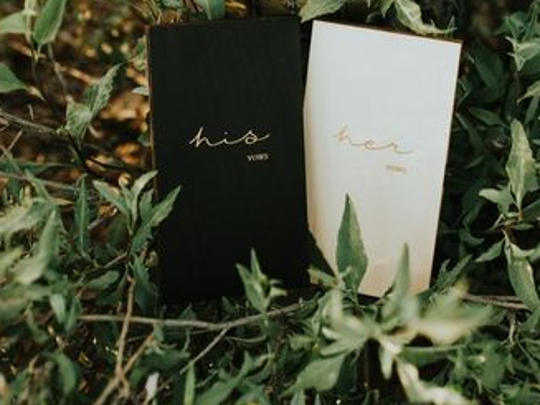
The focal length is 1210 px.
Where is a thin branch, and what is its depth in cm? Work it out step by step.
Position in the image: (194, 321)
Opposite edges: (80, 319), (309, 301)
Apparent span = √((309 − 80)² + (319 − 301)²) = 230 px
Physical span ≈ 11.1 cm
Distance from the camera = focal length × physical span ÷ apparent span = 1210 × 11.1 ÷ 230 = 58.4 cm
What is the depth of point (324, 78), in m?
0.663
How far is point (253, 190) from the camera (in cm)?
65.9
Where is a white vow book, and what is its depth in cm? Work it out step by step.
Position in the image: (377, 144)
Opposite edges: (370, 28), (383, 290)
Apparent span = √((383 − 370)² + (290 − 28)²) = 262 px
Physical span ≈ 14.2 cm
Distance from the camera = focal length × physical span ÷ apparent span = 1210 × 14.2 ÷ 262 = 65.6 cm
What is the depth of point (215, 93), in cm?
65.2
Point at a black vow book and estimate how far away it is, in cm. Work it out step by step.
Position in the image: (228, 154)
Opposite edges: (228, 22), (232, 293)
Apparent span = √((232 − 228)² + (293 − 22)²) = 271 px
Physical span ≈ 14.6 cm
Distance from the camera = focal length × physical span ÷ apparent span = 1210 × 14.6 ÷ 271 = 65.2 cm
